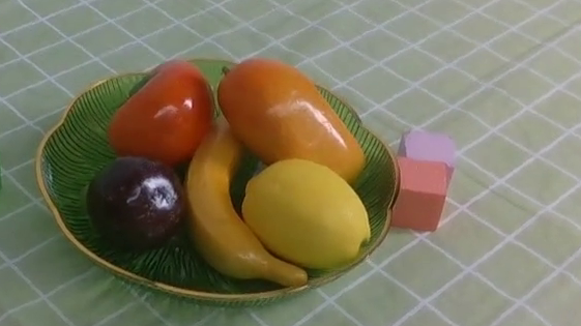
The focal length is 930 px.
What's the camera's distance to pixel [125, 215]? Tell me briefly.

About 57.2cm from the camera.

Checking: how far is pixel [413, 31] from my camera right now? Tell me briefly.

Around 89.3cm.

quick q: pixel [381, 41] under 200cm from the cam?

Yes

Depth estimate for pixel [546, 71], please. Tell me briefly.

Somewhere near 86.5cm.

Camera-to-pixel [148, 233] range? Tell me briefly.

58.0cm.

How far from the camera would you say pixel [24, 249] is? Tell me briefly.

I'd estimate 61.3cm.

